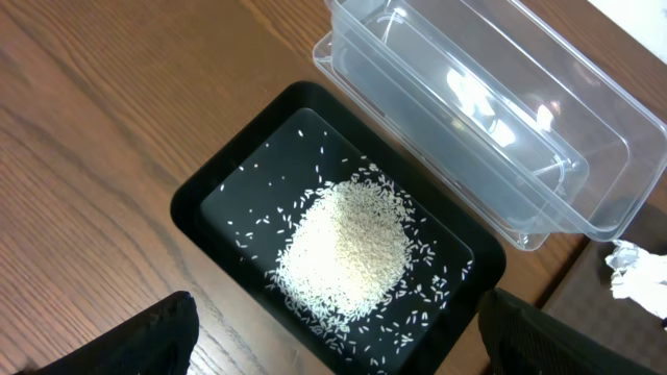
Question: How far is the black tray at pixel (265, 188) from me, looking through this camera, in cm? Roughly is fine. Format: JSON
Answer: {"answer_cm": 34}

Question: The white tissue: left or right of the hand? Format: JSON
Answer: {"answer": "right"}

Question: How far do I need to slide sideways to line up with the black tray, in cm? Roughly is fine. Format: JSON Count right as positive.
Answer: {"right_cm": -7}

